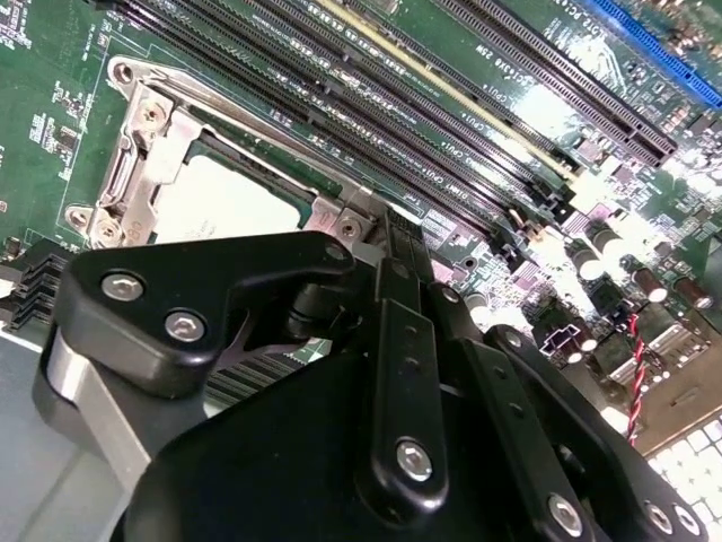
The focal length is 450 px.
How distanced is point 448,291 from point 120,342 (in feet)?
0.281

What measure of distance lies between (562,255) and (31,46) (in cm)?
18.0

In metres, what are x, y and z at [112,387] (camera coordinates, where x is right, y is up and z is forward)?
(-0.039, -0.019, 0.069)

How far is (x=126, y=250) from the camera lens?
81 millimetres

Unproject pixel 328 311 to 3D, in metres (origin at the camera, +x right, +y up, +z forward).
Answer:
(-0.008, -0.011, 0.111)

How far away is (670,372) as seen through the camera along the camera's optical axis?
6.36 inches

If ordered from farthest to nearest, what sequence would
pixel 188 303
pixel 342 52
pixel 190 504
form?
pixel 342 52 > pixel 188 303 > pixel 190 504

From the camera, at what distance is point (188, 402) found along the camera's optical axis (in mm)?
73

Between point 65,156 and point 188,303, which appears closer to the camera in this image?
point 188,303

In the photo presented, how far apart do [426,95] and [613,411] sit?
0.415 ft

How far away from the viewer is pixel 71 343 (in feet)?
0.234

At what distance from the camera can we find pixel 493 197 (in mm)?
144

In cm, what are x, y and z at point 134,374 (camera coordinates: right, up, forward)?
(-3.5, -1.7, 7.0)

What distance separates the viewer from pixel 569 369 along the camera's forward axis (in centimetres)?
18.1

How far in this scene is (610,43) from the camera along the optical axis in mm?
122

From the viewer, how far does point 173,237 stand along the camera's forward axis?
0.151 m

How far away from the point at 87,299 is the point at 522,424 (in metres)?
0.076

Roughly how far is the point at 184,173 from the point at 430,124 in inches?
3.04

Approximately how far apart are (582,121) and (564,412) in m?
0.086

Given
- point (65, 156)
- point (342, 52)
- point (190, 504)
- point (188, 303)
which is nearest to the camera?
point (190, 504)

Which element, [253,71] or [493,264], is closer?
[253,71]

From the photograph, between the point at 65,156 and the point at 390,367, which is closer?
the point at 390,367

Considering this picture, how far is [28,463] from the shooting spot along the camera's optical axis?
152 millimetres
